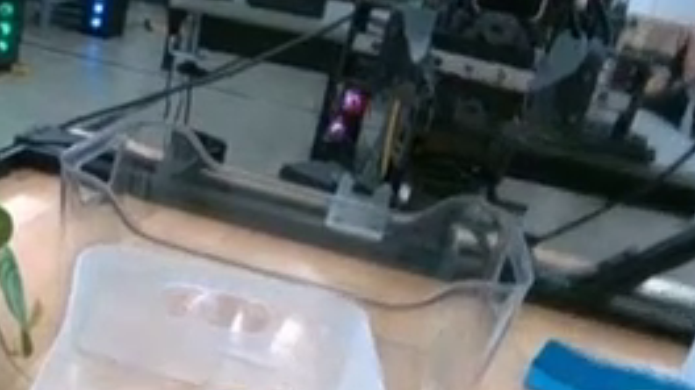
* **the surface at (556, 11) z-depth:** 60.3 cm
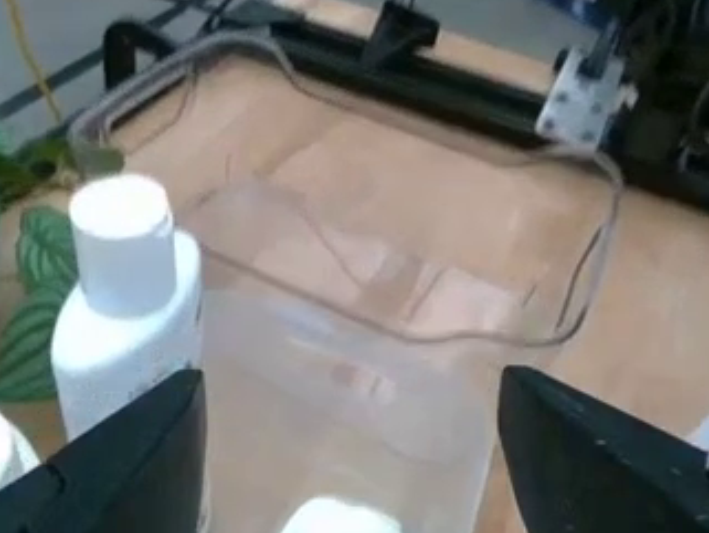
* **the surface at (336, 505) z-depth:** 13.2 cm
